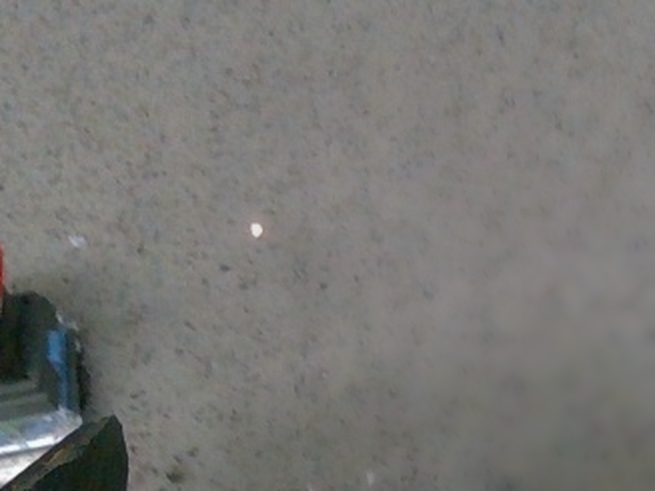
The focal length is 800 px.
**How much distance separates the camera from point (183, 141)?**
27 cm

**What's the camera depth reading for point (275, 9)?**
31 cm

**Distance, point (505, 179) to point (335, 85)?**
7 cm

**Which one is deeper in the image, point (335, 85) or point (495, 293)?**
Point (335, 85)

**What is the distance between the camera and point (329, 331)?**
24 cm

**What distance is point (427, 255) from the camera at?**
25 cm

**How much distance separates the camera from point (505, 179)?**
27 cm

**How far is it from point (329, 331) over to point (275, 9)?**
14 cm

